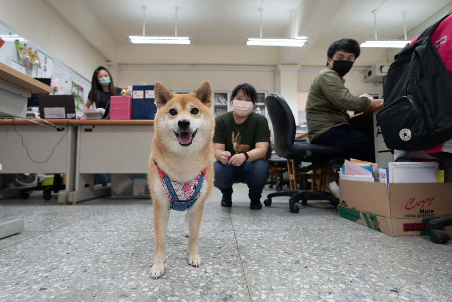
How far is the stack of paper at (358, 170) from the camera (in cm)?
161.9
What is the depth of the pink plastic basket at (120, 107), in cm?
252.9
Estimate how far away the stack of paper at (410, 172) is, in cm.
133.5
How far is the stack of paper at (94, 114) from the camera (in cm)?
254.3
